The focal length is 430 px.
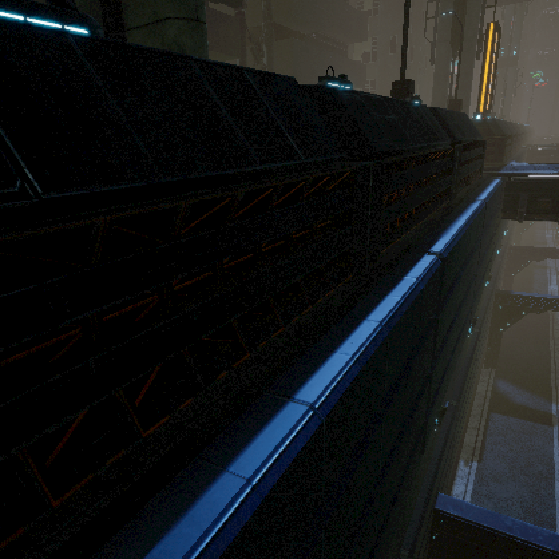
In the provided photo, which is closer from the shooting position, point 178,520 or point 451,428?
point 178,520

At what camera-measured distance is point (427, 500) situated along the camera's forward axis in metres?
9.51

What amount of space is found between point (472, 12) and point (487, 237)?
61.8 ft

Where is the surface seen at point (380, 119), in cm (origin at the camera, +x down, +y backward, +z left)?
(-206, -591, -129)

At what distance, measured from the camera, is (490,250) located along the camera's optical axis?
15558 millimetres

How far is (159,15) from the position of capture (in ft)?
17.6

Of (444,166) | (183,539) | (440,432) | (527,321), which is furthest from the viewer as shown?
(527,321)

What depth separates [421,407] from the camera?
645 cm

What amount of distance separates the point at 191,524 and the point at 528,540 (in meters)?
10.9

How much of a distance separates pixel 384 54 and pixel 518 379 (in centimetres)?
2842

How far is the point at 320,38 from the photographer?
2904 cm

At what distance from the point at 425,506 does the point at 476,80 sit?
85.1 metres

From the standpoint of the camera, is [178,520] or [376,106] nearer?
[178,520]

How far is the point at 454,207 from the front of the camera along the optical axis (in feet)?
31.2

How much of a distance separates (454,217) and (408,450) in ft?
16.7

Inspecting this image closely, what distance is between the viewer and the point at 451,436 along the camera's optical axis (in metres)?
12.4

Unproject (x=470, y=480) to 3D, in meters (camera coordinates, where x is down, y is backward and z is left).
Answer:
(8.48, -17.90, -7.87)

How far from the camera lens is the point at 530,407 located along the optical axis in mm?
22952

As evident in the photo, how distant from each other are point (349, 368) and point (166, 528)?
182cm

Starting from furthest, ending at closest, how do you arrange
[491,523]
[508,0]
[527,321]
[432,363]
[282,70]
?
[508,0] > [527,321] > [282,70] > [491,523] > [432,363]

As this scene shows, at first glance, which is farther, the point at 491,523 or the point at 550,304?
the point at 550,304

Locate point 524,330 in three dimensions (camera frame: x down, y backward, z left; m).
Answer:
(3.91, -32.07, -17.53)

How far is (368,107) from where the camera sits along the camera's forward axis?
227 inches
